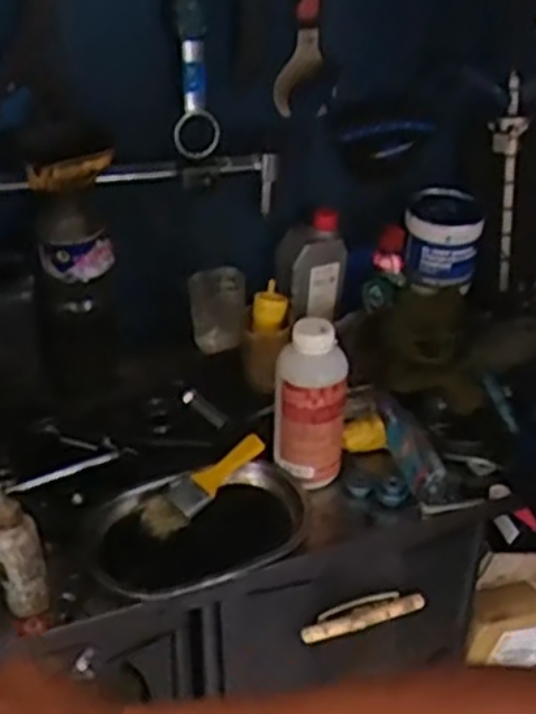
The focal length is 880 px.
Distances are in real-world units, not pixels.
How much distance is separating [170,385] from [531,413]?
1.409 feet

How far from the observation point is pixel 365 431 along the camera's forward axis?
3.272 ft

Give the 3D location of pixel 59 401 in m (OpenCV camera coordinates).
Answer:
(-0.242, 0.052, 1.042)

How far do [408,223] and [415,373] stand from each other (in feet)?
0.71

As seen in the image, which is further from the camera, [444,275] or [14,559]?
[444,275]

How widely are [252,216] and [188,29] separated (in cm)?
23.8

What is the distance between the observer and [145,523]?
876 millimetres

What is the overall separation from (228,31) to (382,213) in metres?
0.30

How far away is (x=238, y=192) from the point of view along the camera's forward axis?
3.461 feet

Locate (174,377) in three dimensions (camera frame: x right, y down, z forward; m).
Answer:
(-0.113, 0.025, 1.077)

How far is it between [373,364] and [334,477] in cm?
17.7

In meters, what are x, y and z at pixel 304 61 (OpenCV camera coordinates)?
(0.042, -0.339, 1.017)

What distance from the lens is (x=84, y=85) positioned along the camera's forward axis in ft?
3.09

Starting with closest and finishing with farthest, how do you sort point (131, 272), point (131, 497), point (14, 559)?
1. point (14, 559)
2. point (131, 497)
3. point (131, 272)

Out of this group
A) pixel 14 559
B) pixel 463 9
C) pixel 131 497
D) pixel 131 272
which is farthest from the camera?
pixel 131 272

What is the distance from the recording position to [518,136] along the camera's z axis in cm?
109.5

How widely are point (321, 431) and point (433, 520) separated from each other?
5.94 inches

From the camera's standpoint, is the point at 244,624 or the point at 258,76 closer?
the point at 244,624

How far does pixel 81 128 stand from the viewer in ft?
3.15

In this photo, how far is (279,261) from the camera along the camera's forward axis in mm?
1115

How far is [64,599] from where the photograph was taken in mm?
798

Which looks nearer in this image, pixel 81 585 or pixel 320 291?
pixel 81 585

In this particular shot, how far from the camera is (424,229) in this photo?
43.69 inches
